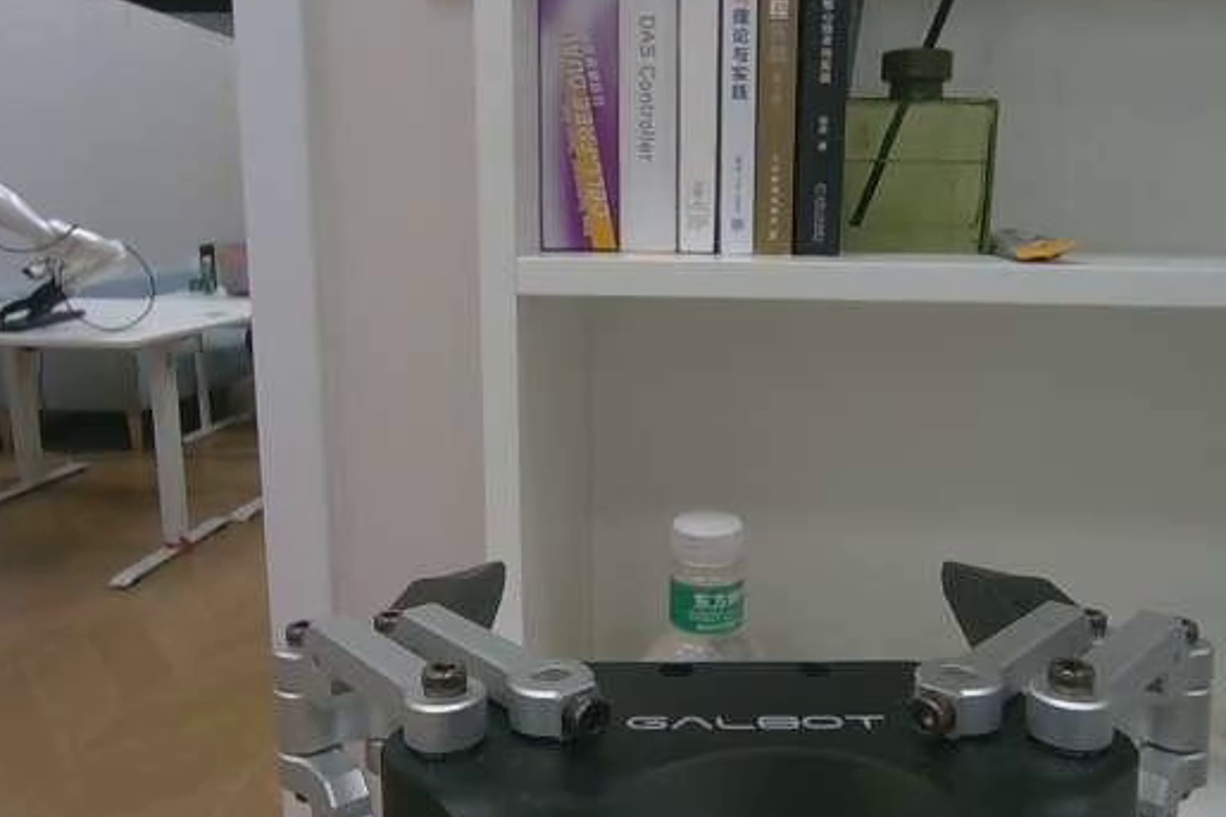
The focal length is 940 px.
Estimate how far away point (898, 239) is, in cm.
54.9
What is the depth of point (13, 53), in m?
3.736
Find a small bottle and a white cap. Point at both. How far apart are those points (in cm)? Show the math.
Small bottle: at (708, 591), depth: about 49.2 cm
White cap: at (708, 537), depth: about 48.9 cm
Difference across the image: about 2.9 cm
Depth difference = 49.2 - 48.9 = 0.3 cm
Distance = sqrt(difference across the image^2 + depth difference^2) = sqrt(2.9^2 + 0.3^2) = 2.9 cm
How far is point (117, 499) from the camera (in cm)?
333.2
